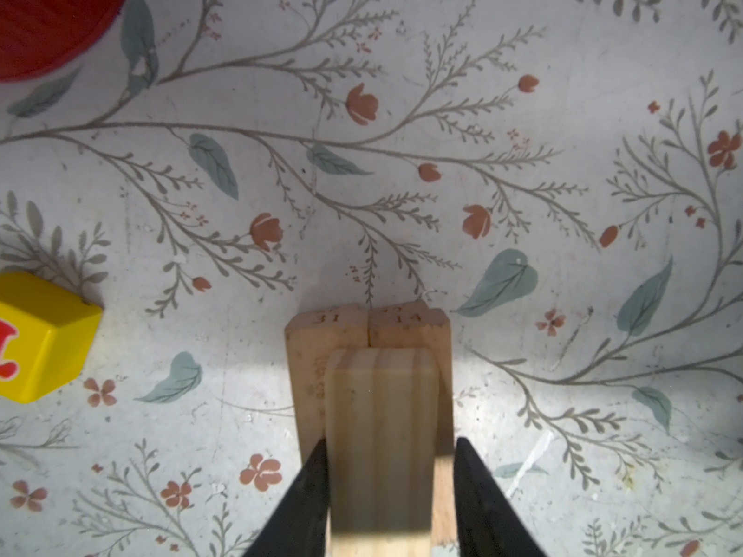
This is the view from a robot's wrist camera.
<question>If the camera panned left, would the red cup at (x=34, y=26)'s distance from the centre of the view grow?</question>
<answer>no</answer>
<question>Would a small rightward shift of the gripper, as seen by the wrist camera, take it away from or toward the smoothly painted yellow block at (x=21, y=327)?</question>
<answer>away from</answer>
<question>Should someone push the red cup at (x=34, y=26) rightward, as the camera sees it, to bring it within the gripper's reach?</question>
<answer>yes</answer>
